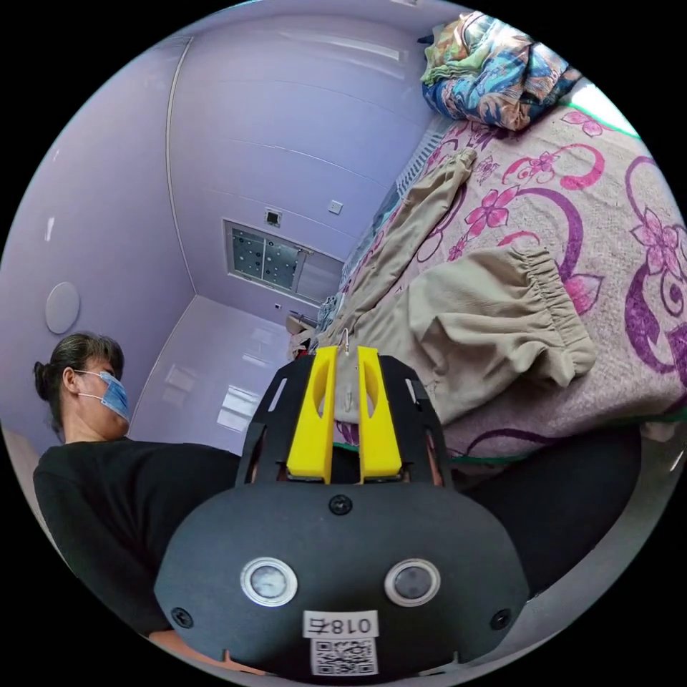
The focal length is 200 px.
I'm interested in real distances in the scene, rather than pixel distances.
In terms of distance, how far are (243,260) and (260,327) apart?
123.4cm

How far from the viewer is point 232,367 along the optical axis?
279.5 cm

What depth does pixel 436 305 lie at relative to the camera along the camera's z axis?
289mm

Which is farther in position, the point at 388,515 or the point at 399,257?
the point at 399,257

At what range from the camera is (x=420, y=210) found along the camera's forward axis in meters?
0.476

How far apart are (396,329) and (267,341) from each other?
9.898 ft

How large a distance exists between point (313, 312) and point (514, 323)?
279.5 centimetres

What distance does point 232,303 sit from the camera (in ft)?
9.800

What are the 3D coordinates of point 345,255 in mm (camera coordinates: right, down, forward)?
(-7, -943, 1898)

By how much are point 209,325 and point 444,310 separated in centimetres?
352.4

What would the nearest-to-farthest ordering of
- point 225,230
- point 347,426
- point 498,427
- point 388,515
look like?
point 388,515, point 498,427, point 347,426, point 225,230

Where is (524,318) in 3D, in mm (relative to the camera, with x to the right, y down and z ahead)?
(162, -28, 139)

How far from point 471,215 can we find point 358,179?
4.488 feet

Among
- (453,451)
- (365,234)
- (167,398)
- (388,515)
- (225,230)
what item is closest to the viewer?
(388,515)

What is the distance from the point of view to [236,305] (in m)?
3.052

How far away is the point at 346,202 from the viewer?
1.391m

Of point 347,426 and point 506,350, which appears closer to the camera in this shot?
point 506,350

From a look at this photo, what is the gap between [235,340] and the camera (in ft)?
9.624

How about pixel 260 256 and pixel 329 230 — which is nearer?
pixel 329 230

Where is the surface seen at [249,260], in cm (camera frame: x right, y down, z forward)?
(-118.0, -109.7, 216.5)

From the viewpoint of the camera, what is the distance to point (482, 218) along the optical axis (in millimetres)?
263

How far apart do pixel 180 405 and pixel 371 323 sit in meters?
3.172

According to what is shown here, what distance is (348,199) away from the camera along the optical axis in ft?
4.485
